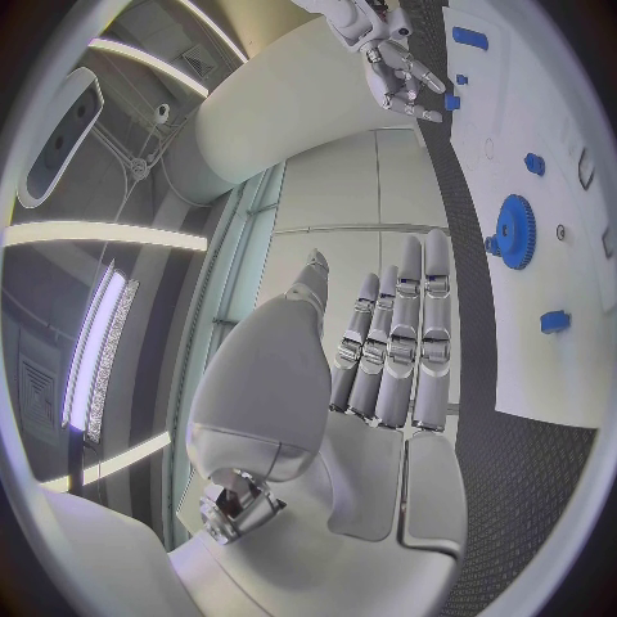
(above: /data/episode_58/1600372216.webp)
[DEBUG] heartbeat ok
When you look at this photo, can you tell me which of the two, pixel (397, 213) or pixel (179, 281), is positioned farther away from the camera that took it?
pixel (179, 281)

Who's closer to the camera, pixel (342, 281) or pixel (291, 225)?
pixel (342, 281)

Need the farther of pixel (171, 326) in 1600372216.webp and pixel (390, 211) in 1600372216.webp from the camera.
pixel (171, 326) in 1600372216.webp

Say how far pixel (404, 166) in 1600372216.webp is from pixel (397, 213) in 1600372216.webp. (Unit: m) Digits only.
0.310

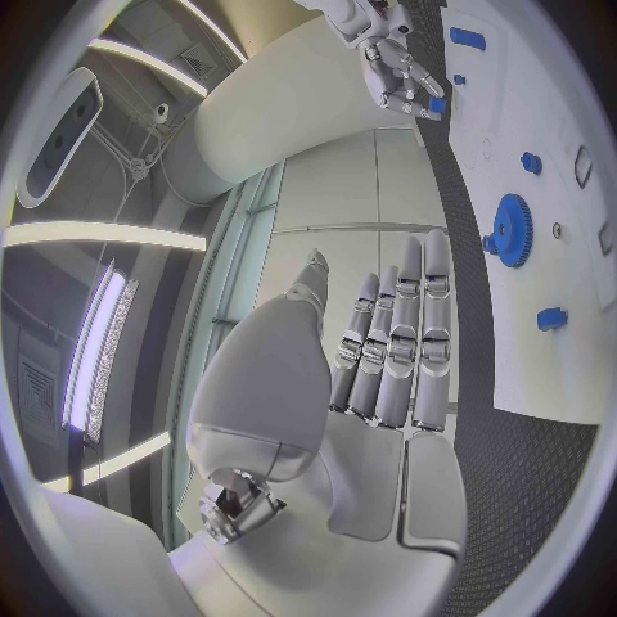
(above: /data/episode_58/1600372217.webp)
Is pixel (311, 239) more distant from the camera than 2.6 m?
no

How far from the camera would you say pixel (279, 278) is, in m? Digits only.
1.101

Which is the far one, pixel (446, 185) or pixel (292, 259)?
pixel (292, 259)

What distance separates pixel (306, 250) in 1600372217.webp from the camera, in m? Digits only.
1.051

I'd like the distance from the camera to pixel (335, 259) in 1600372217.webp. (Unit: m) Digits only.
0.959

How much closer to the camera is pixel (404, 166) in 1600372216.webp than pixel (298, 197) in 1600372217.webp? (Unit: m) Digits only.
0.299

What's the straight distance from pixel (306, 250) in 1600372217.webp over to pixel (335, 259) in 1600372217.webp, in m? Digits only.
0.196

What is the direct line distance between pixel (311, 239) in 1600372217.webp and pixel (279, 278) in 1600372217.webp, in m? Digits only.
0.281

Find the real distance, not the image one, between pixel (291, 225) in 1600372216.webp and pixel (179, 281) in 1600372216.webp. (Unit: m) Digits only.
1.116

